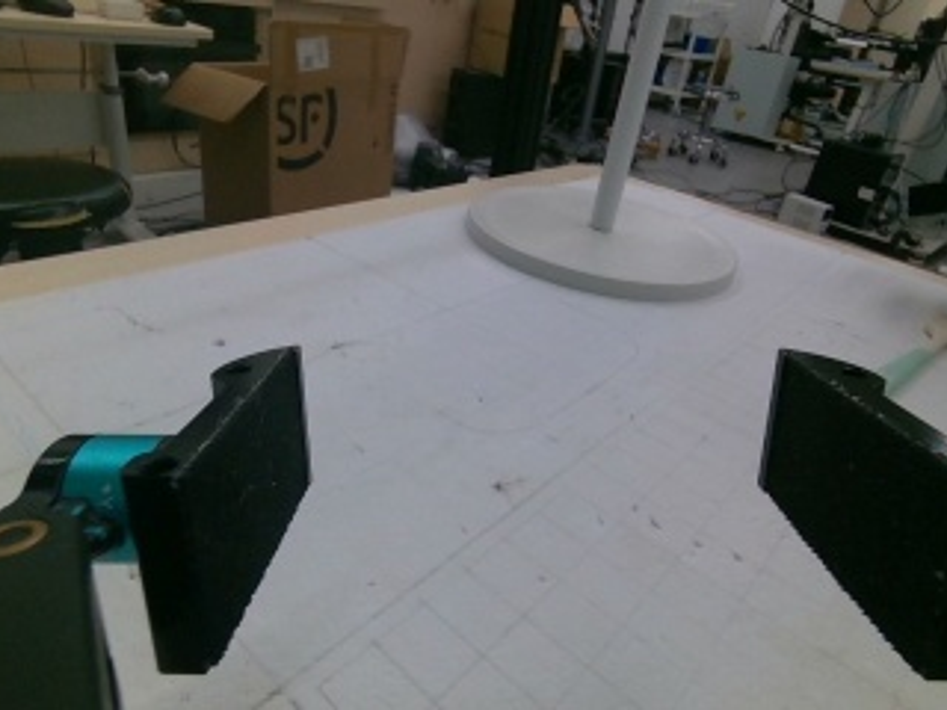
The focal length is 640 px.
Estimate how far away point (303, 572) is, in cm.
19.7
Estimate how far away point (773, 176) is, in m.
3.717
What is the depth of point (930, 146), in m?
3.014
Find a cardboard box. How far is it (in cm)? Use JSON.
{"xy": [297, 110], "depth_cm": 170.4}
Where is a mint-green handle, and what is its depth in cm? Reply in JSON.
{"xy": [904, 368], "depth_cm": 39.4}
